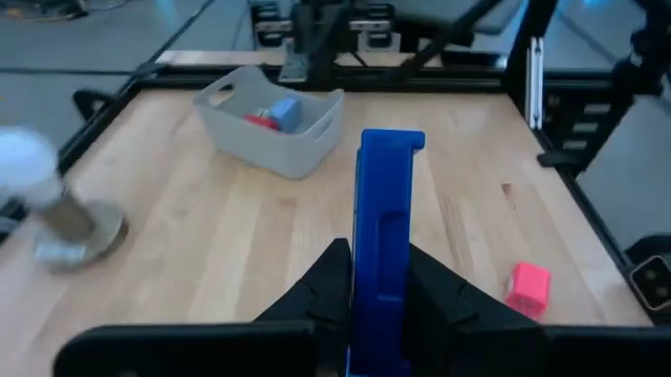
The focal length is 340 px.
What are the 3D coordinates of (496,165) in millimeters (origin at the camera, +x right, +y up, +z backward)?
(242, 41, -516)

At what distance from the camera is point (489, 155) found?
21.08 inches

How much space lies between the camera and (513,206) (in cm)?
45.7

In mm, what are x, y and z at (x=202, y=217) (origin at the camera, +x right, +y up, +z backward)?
(-178, -33, -448)

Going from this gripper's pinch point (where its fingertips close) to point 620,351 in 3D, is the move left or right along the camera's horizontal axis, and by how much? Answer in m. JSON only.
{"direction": "right", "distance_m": 0.020}

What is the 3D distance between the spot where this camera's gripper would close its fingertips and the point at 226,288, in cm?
30.8

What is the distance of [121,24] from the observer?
136.04 inches

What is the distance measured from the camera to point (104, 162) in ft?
1.73

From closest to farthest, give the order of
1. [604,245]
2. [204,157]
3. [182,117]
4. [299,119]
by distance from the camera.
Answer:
[604,245]
[204,157]
[299,119]
[182,117]

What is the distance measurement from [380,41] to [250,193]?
0.27 meters

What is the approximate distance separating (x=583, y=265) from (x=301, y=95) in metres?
0.45

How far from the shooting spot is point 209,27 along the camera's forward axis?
301.4cm

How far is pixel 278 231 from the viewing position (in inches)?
16.91

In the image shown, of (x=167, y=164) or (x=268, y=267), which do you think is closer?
(x=268, y=267)

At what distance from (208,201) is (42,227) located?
20.0cm

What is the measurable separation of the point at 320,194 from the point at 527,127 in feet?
1.29

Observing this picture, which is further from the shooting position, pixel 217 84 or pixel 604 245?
pixel 217 84

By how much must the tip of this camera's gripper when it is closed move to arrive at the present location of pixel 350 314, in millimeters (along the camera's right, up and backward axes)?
(-7, -10, 30)

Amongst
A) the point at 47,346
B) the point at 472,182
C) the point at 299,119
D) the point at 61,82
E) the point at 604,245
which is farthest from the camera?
the point at 61,82

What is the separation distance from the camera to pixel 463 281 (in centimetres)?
7.6

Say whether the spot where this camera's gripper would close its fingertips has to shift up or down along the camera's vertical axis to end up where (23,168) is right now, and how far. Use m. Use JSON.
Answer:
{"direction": "up", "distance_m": 0.042}

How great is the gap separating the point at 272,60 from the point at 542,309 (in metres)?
0.70

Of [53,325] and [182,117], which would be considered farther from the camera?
[182,117]

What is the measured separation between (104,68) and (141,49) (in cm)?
39.8

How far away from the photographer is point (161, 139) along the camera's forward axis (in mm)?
570

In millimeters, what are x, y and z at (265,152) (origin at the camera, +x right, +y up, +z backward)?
(-102, 57, -478)

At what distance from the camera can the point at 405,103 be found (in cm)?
65.0
